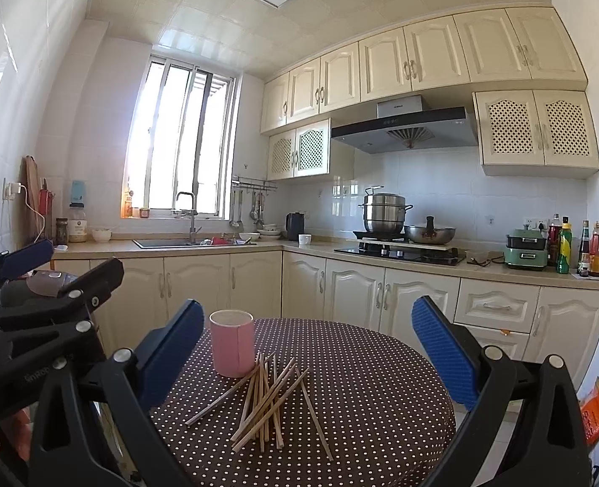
1. For the cup @ [232, 343] and the chopsticks @ [264, 399], which is farther from the camera? Tell me briefly.
The cup, I'd say.
2. Say how far the cup @ [232, 343] is from the chopsticks @ [264, 399]. Roughly is fine. Tell me briefly.
Around 0.1 metres.
3. What's the depth to point [249, 268]? Roughly is fine. Tell me briefly.
1.6 metres or so.
4. How far does point [431, 81] sit from point [183, 160]? Roughly is fine. Tell me briefly.
Somewhere around 1.8 metres.
5. distance camera point [431, 81]
Roughly is fine. Answer in a sentence.
It's about 1.1 metres away.
6. Point [238, 24] is how far from the camera? Roughly is fine. Tell me briefly.
1.3 metres or so.
